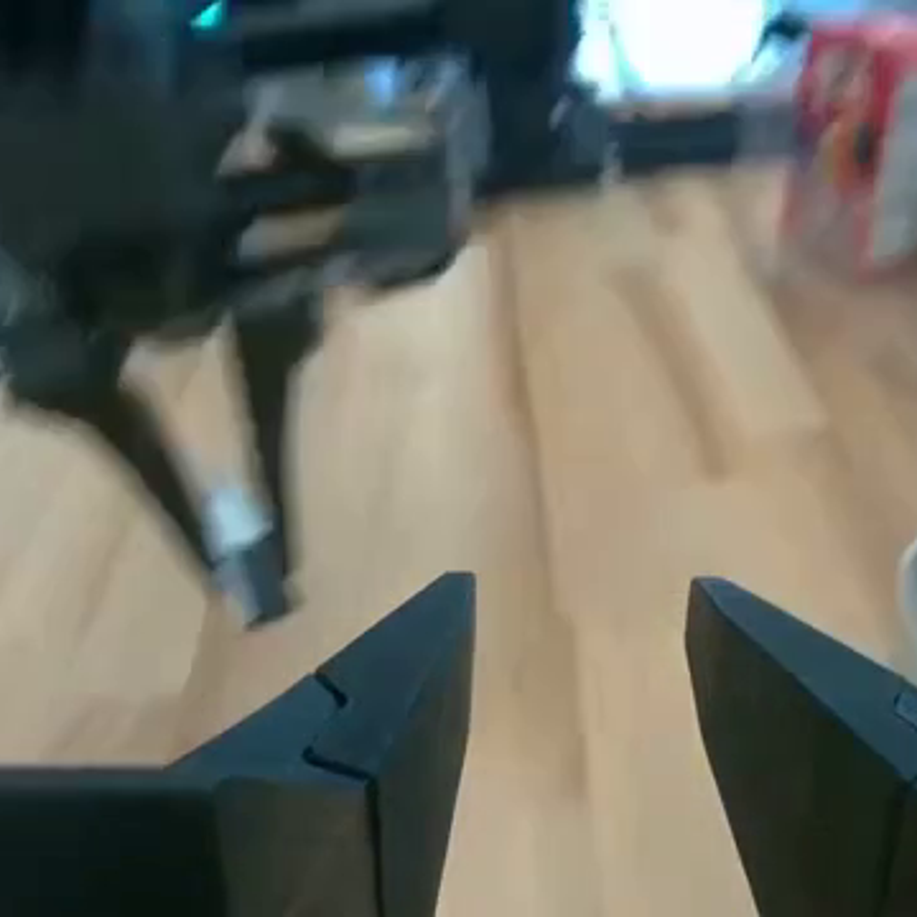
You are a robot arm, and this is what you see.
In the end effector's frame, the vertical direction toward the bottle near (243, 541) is down.
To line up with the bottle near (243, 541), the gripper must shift left.
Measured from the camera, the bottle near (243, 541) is 258 mm away.
